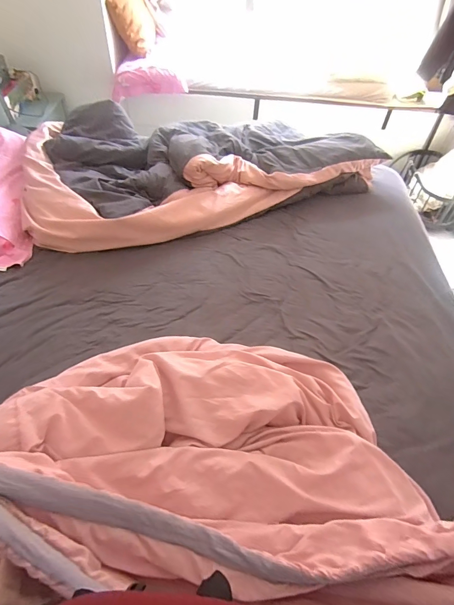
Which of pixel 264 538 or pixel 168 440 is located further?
pixel 168 440

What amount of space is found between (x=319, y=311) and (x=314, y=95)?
5.995 feet

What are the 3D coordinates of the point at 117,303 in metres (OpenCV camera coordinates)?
(-0.354, 0.002, 1.177)

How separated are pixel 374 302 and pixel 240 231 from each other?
22.48 inches

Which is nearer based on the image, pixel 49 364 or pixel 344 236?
pixel 49 364

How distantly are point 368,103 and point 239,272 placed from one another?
5.945 feet

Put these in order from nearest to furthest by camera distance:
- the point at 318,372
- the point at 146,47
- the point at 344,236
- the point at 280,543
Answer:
the point at 280,543 < the point at 318,372 < the point at 344,236 < the point at 146,47

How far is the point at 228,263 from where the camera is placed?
1.30 metres

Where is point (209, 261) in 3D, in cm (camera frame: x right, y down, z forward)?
(-6.2, -14.9, 130.6)

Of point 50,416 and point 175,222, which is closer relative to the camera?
point 50,416

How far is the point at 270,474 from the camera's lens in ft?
2.51

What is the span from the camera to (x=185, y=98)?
228.9 cm

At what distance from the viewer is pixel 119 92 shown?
2.15 m

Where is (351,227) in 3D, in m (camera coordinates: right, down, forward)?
(0.502, -0.303, 1.471)

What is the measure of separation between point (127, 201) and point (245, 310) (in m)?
0.58

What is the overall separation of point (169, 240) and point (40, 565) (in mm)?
1060

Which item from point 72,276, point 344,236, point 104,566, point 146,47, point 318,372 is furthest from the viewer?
point 146,47

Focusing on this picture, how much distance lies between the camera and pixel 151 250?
135.2 centimetres

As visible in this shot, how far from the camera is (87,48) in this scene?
2.03 metres

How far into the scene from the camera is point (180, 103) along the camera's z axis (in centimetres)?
230.2

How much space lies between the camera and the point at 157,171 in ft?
4.48

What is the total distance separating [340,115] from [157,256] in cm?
180.7

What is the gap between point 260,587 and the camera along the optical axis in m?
0.62
